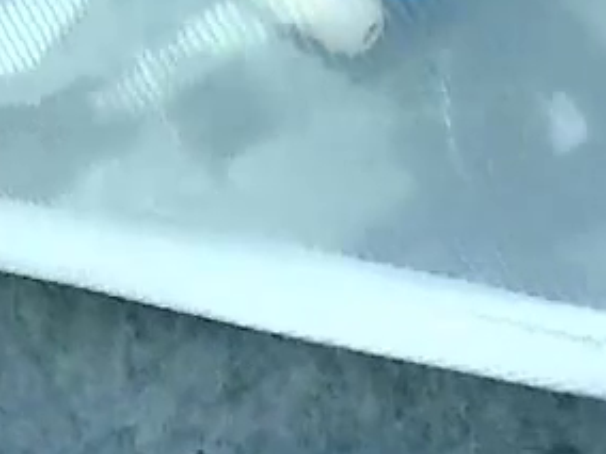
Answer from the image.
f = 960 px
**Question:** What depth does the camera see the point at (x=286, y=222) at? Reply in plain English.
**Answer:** Close to 18.4 cm.

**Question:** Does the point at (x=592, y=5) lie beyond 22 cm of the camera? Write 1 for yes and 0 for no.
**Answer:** 0

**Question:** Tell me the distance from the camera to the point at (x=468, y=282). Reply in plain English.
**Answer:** Depth: 17.3 cm.

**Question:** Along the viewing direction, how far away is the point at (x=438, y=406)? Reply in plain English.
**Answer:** The depth is 17.5 cm.

